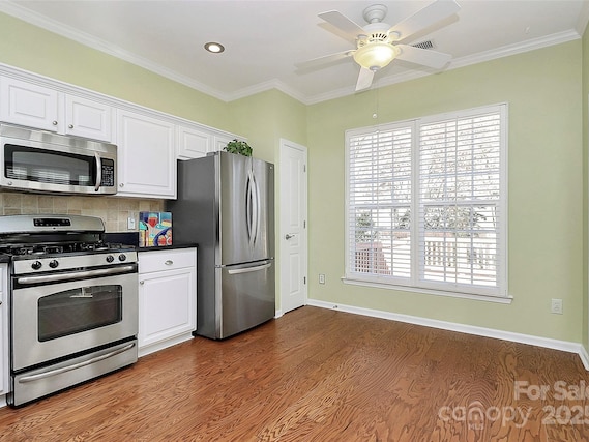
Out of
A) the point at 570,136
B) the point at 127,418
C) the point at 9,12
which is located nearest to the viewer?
the point at 127,418

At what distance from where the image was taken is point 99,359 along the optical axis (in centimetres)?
236

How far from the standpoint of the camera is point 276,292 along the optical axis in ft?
12.8

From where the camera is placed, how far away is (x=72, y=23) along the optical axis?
2665 millimetres

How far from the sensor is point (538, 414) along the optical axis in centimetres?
197

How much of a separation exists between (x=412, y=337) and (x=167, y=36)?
3575mm

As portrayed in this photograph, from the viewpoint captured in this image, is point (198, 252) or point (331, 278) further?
point (331, 278)

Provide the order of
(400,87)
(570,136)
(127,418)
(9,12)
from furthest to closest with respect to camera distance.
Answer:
(400,87) > (570,136) > (9,12) > (127,418)

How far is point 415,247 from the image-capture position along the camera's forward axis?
11.8 feet

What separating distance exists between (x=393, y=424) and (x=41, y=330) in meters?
2.25

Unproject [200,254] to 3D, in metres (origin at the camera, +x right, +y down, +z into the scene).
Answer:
(-0.93, 0.33, 3.24)

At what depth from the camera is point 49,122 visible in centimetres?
239

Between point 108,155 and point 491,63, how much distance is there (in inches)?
142

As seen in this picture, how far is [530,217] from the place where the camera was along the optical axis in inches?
119

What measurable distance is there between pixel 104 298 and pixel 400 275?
2.89 m

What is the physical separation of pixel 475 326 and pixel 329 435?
2.21 metres

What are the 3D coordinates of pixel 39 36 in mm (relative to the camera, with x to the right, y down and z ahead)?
(-2024, -1464, 2596)

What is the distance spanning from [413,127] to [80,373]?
3.72m

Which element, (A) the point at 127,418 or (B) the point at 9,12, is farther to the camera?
(B) the point at 9,12

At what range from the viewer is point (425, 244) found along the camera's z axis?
139 inches

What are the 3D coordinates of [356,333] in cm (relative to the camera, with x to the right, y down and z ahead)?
(62, 113, 333)

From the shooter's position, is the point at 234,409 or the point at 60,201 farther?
the point at 60,201

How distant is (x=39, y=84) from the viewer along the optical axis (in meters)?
2.33
